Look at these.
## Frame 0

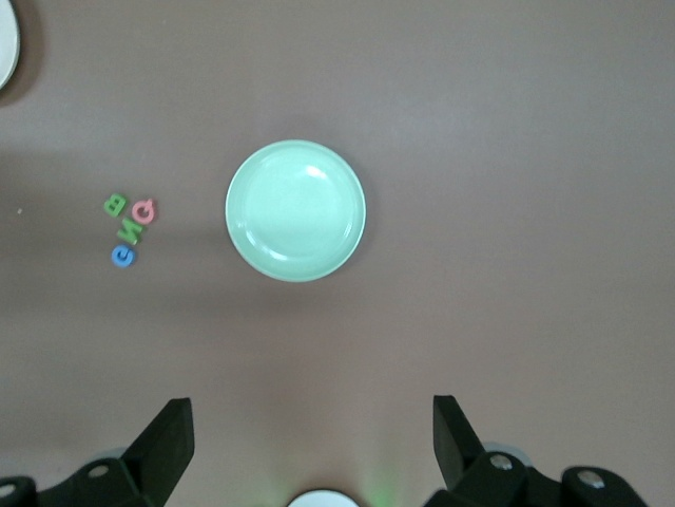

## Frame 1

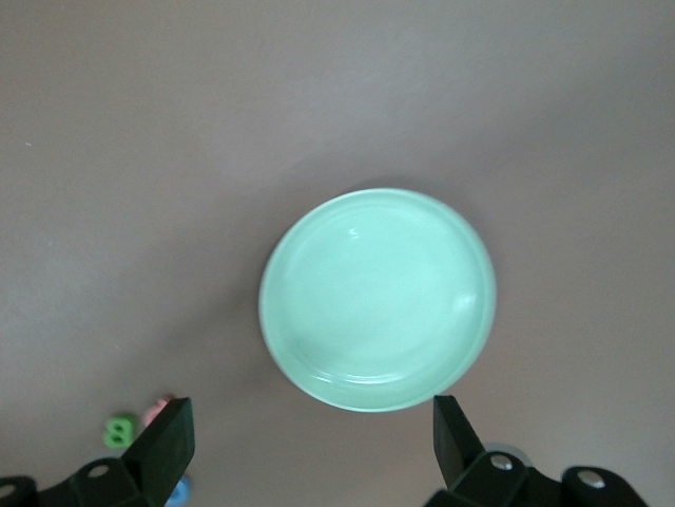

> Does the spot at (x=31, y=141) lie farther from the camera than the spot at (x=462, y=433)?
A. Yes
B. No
A
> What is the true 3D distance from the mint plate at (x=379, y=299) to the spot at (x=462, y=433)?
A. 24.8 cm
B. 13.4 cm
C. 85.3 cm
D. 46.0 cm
A
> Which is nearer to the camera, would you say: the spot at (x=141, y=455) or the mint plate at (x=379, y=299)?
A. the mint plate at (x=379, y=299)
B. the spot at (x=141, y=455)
B
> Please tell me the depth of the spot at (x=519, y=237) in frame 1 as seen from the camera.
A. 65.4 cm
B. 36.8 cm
B
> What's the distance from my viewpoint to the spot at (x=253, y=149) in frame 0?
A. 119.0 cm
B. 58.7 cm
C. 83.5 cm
B
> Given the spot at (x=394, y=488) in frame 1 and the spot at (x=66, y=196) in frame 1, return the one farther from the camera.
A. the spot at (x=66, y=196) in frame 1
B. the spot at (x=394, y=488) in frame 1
B
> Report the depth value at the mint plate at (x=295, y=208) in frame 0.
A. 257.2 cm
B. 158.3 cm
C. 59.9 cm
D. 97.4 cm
C
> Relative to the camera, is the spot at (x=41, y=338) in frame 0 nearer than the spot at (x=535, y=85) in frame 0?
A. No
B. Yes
A
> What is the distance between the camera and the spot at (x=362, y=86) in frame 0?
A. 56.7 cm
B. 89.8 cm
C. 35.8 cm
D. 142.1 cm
A
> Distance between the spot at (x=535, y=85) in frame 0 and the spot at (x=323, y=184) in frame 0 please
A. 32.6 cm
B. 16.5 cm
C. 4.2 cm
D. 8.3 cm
A
